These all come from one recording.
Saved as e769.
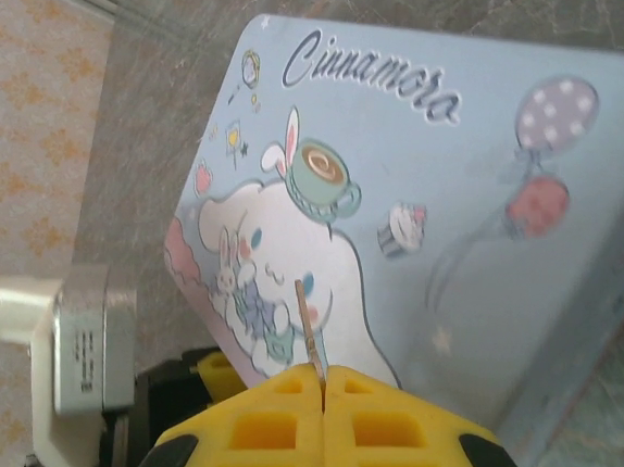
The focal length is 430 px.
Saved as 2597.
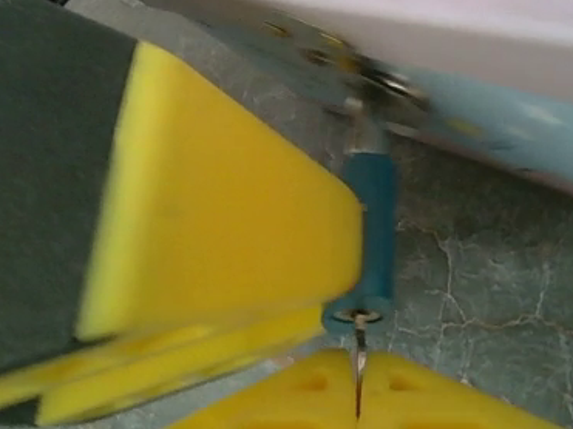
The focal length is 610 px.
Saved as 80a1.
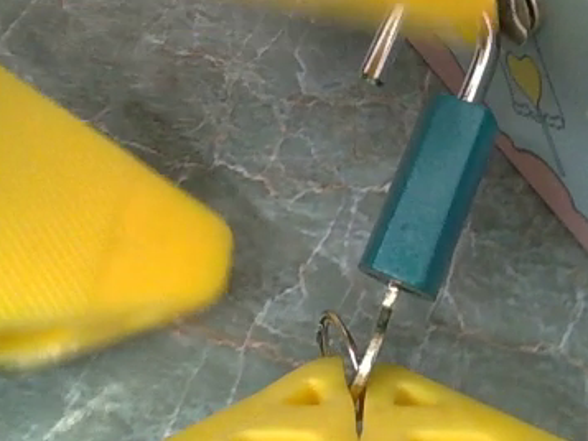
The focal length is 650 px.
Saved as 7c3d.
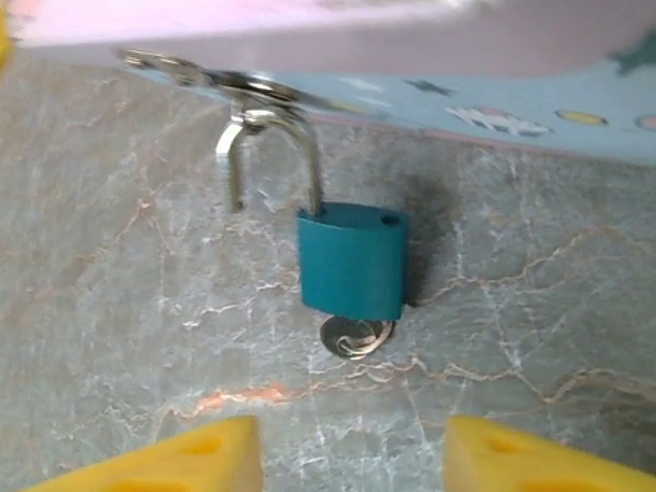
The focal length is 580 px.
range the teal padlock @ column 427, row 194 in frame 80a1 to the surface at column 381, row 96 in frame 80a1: 63mm
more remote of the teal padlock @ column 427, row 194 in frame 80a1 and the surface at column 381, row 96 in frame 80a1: The surface at column 381, row 96 in frame 80a1
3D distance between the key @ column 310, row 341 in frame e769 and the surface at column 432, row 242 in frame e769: 47mm
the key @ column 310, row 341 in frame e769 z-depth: 127mm
